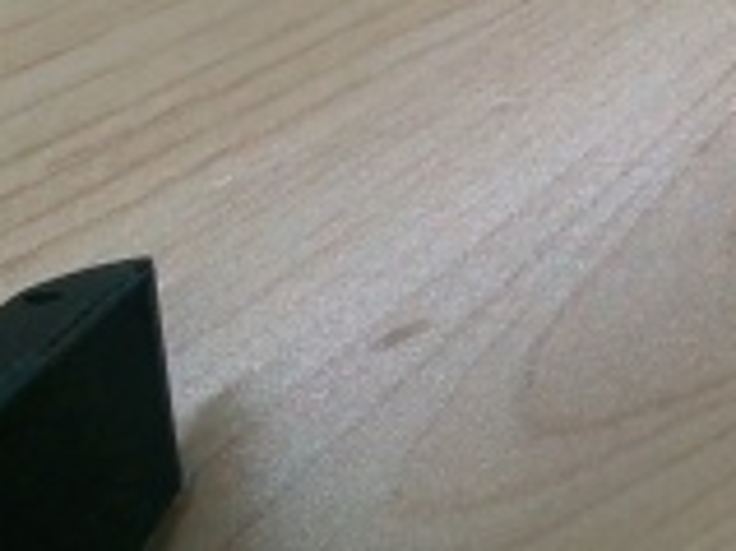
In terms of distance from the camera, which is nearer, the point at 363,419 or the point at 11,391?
the point at 11,391

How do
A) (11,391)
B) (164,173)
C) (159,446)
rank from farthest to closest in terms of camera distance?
(164,173) > (159,446) > (11,391)

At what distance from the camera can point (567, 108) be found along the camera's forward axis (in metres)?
0.12

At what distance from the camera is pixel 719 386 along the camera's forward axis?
0.10m

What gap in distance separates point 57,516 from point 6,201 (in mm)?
55

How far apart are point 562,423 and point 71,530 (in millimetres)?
48

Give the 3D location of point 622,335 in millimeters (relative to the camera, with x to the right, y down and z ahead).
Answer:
(27, 6, 104)

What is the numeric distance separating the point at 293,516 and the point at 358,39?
5.9 cm

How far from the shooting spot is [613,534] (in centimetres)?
9.5

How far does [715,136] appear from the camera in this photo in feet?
0.37

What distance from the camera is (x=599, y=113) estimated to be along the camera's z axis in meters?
0.12

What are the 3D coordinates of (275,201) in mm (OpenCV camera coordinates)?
(-10, -8, 116)

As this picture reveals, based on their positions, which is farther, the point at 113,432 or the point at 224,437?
the point at 224,437

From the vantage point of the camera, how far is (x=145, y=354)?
0.286 feet

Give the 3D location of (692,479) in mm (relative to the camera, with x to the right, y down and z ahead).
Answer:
(32, 20, 96)

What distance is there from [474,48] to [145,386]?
0.06m

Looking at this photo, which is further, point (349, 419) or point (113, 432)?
point (349, 419)

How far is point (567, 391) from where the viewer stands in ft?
0.34

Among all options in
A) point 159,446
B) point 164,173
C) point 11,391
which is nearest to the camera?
point 11,391

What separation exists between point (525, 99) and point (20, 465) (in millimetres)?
72

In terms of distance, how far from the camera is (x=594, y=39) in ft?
0.40

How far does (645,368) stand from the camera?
0.335 ft
